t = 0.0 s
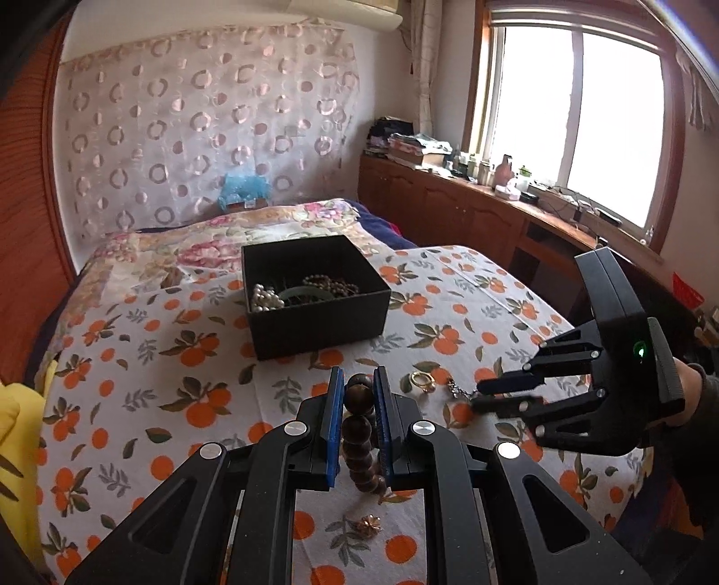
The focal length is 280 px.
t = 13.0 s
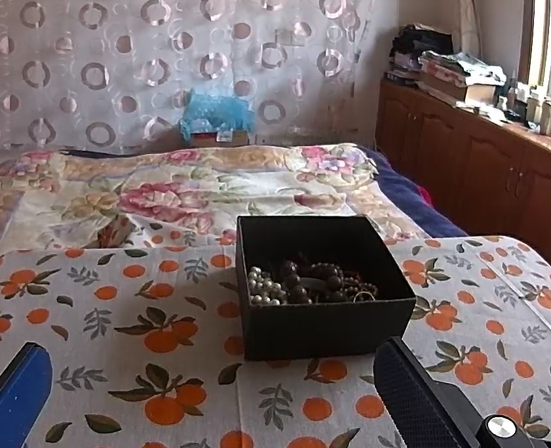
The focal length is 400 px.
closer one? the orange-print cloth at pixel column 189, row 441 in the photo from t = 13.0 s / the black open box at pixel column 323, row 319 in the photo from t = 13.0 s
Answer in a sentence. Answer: The nearer to the camera, of the orange-print cloth at pixel column 189, row 441 in the photo from t = 13.0 s and the black open box at pixel column 323, row 319 in the photo from t = 13.0 s, is the orange-print cloth.
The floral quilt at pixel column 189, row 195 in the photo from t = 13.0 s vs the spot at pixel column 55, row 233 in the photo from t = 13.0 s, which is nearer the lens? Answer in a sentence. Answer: The floral quilt at pixel column 189, row 195 in the photo from t = 13.0 s and the spot at pixel column 55, row 233 in the photo from t = 13.0 s differ in depth, and the closer of them is the spot at pixel column 55, row 233 in the photo from t = 13.0 s.
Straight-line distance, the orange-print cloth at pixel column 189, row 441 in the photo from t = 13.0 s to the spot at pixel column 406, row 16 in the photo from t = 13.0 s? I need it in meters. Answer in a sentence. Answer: From the orange-print cloth at pixel column 189, row 441 in the photo from t = 13.0 s to the spot at pixel column 406, row 16 in the photo from t = 13.0 s it is 2.504 m.
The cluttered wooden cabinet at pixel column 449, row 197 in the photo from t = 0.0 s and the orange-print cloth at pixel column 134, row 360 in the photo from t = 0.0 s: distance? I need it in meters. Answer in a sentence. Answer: The direct distance between the cluttered wooden cabinet at pixel column 449, row 197 in the photo from t = 0.0 s and the orange-print cloth at pixel column 134, row 360 in the photo from t = 0.0 s works out to 1.657 m.
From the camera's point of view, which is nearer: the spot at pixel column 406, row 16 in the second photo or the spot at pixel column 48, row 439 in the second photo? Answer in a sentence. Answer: In the depth comparison of the spot at pixel column 406, row 16 in the second photo and the spot at pixel column 48, row 439 in the second photo, the closer one is the spot at pixel column 48, row 439 in the second photo.
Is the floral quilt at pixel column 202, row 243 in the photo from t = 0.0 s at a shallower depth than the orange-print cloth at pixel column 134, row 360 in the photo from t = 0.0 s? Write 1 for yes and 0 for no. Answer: 0
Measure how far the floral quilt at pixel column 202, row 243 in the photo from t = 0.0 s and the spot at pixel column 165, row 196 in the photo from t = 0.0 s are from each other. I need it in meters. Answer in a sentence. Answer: The straight-line distance between the floral quilt at pixel column 202, row 243 in the photo from t = 0.0 s and the spot at pixel column 165, row 196 in the photo from t = 0.0 s is 0.970 m.
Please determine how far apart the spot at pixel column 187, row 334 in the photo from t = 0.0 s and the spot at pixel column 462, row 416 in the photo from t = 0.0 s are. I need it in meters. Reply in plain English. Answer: Straight-line distance, the spot at pixel column 187, row 334 in the photo from t = 0.0 s to the spot at pixel column 462, row 416 in the photo from t = 0.0 s: 0.279 m.
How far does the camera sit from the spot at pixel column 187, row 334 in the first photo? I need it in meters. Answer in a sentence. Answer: In camera coordinates, the spot at pixel column 187, row 334 in the first photo has a depth of 0.251 m.
